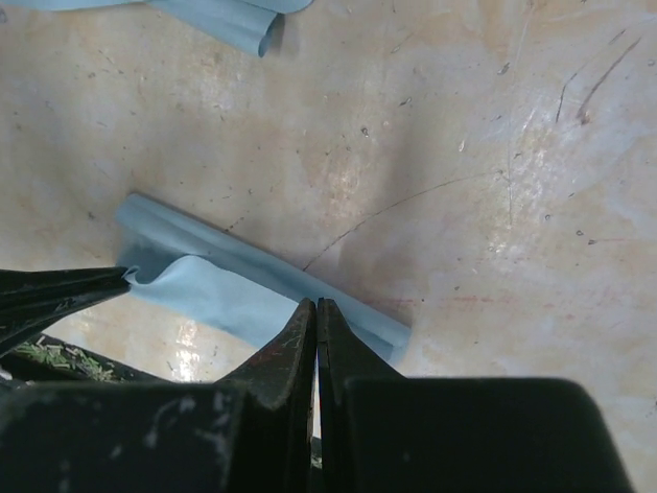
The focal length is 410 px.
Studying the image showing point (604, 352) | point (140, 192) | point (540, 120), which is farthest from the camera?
point (140, 192)

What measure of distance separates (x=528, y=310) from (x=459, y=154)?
0.225 ft

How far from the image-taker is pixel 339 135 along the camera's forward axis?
15.5 centimetres

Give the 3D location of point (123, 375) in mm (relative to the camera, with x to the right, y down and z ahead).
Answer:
(-129, 81, 256)

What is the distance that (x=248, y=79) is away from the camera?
0.16m

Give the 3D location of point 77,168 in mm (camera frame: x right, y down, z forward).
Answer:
(-117, -36, 190)

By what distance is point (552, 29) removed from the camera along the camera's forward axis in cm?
12.7

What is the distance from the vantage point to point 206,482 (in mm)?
29

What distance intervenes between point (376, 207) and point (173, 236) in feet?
0.30

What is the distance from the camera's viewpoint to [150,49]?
16.1cm

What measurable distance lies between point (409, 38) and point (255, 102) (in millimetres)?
61

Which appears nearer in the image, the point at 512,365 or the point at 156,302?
the point at 512,365

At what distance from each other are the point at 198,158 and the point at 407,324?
11.4 centimetres

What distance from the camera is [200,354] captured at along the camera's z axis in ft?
0.70

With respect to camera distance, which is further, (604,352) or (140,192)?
(140,192)

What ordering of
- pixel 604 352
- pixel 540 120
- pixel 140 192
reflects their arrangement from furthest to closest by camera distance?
1. pixel 140 192
2. pixel 604 352
3. pixel 540 120

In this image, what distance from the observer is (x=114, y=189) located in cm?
18.9

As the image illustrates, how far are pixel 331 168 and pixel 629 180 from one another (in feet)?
0.34

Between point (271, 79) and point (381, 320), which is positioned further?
point (381, 320)

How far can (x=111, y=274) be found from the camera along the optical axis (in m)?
0.17

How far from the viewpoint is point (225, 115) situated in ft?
0.54

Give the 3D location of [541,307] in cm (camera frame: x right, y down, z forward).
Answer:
(8.4, 2.4, 15.9)

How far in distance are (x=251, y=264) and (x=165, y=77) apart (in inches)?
3.30
